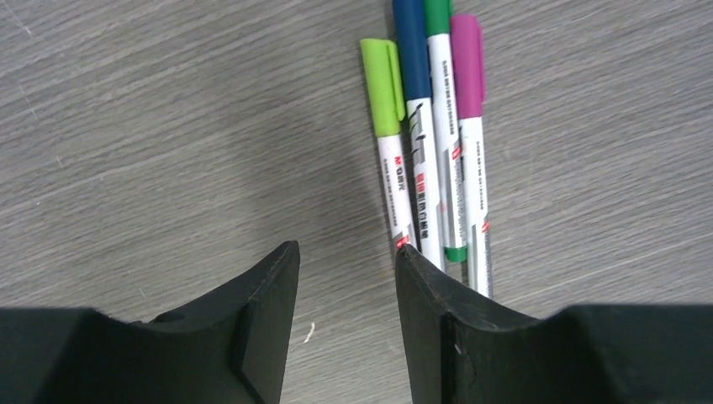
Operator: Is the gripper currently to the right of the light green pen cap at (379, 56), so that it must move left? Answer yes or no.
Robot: No
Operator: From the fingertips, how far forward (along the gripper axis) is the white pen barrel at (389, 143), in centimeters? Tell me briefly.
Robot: 4.1 cm forward.
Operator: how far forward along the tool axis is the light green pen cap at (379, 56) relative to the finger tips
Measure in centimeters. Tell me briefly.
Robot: That'd be 6.3 cm.
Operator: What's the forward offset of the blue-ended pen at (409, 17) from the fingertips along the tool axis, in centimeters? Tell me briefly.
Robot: 7.2 cm or so.
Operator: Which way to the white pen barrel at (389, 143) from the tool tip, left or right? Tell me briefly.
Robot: Confirmed: right.
